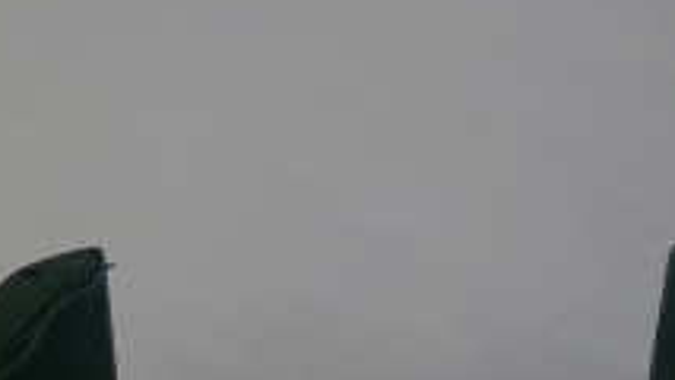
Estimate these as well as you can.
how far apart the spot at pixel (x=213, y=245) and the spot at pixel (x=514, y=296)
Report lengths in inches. 3.1 in
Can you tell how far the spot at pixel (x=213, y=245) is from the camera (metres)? 0.185 m
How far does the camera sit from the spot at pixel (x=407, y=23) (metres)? 0.258 m
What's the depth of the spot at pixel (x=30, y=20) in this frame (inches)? 11.0 in
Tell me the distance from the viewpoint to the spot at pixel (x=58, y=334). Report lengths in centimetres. 7.6 cm
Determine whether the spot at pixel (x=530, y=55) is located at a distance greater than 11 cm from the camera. yep
